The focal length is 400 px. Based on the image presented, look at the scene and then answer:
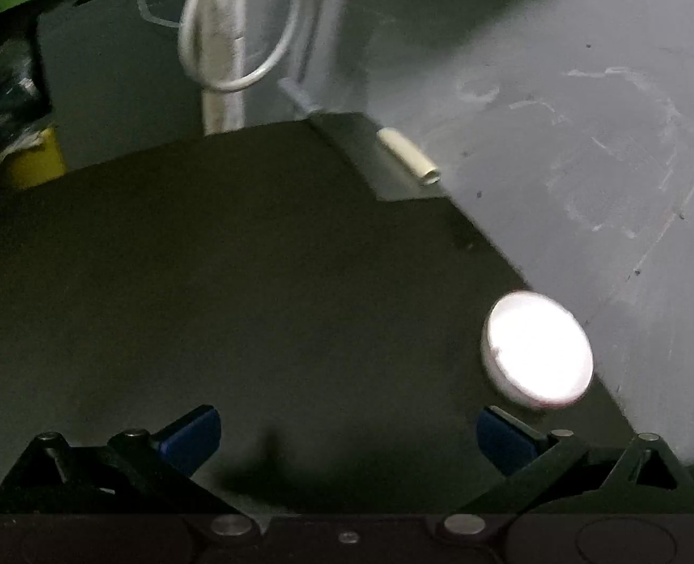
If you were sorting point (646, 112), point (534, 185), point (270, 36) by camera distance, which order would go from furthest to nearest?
point (270, 36) → point (534, 185) → point (646, 112)

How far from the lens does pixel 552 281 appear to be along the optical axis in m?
0.299

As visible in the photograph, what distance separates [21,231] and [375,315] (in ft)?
1.115

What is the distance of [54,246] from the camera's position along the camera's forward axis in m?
0.278

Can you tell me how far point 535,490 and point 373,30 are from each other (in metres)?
0.481

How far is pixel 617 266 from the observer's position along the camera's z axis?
240mm

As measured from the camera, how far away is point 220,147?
39.7 cm

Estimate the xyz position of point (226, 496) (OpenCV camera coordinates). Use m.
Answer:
(-0.065, 0.114, 0.184)

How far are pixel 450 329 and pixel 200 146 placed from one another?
318 mm

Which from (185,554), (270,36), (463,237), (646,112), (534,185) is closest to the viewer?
(185,554)

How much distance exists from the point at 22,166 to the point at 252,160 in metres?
1.345

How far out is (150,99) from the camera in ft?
2.800

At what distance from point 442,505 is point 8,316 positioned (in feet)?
1.109

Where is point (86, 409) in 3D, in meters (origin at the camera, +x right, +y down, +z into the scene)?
(-0.162, 0.076, 0.199)

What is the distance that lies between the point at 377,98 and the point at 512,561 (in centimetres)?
47.8

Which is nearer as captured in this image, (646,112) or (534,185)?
(646,112)

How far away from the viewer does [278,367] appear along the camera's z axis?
0.796 feet

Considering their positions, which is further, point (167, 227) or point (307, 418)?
point (167, 227)

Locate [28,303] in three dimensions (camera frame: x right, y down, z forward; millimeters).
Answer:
(-249, 11, 237)

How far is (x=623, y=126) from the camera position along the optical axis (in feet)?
0.672

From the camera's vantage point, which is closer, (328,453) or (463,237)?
(328,453)

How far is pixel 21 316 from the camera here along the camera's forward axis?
0.229m

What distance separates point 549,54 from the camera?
9.23 inches
